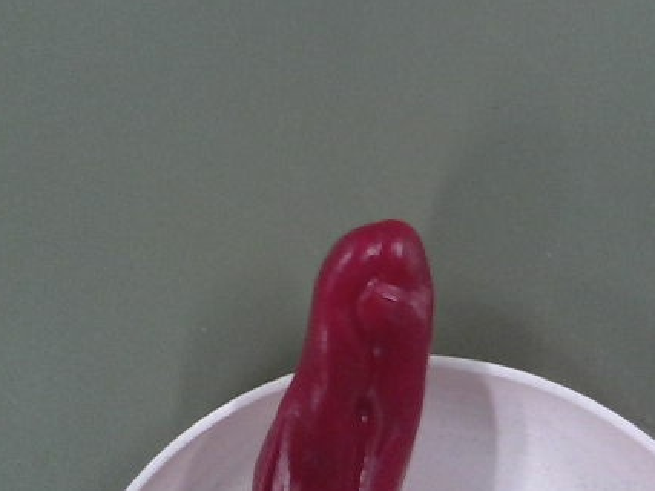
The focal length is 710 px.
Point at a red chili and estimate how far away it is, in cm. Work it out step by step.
Position in the image: (332, 462)
Edges: (285, 393), (417, 422)
Size in pixels = √((417 − 285)² + (422 − 393)²) = 135 px
Actual size ≈ 3.1 cm
Distance = focal length × actual size / size in pixels = 710 × 3.1 / 135 = 16.3 cm
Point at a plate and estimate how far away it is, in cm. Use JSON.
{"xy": [533, 487], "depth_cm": 20.3}
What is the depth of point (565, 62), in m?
0.21
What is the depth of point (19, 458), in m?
0.23
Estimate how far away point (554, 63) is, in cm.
20.9
